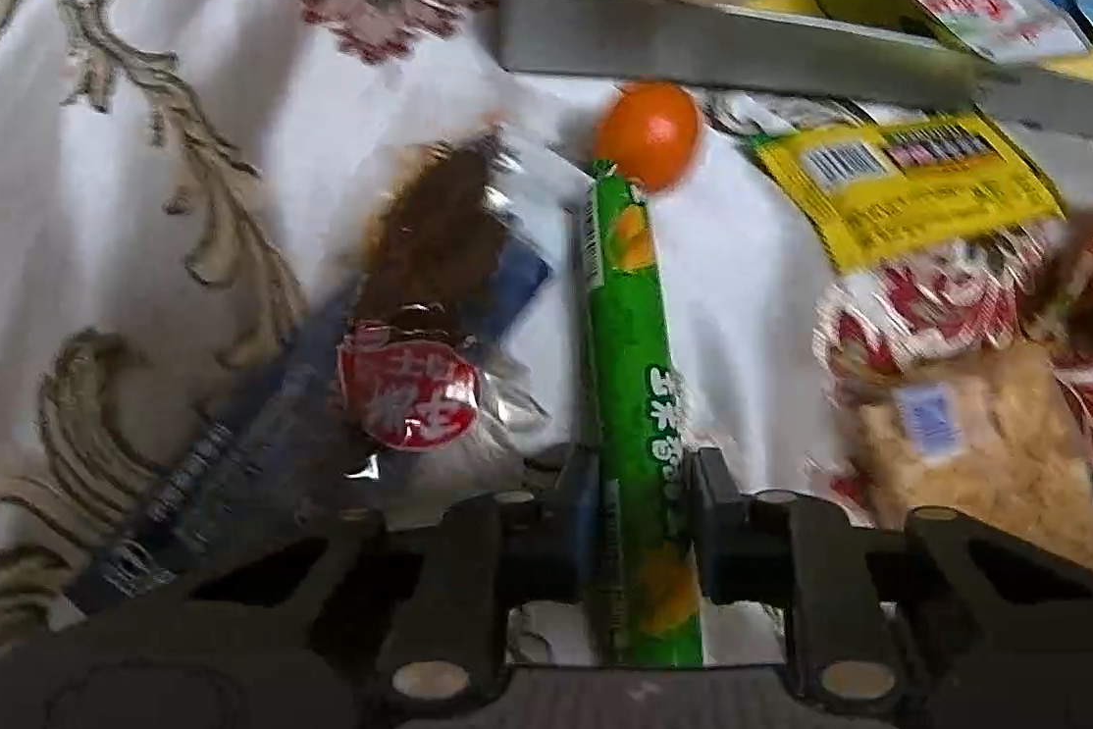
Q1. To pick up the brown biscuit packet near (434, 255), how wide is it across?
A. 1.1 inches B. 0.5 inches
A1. A

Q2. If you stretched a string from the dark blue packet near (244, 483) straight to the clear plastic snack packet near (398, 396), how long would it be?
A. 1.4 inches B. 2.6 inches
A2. A

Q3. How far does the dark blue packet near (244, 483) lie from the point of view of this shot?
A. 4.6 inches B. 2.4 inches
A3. A

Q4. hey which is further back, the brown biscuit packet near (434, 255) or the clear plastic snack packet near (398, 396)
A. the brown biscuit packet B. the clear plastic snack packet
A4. A

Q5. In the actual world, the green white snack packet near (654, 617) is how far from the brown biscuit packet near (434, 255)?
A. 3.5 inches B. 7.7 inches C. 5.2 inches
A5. A

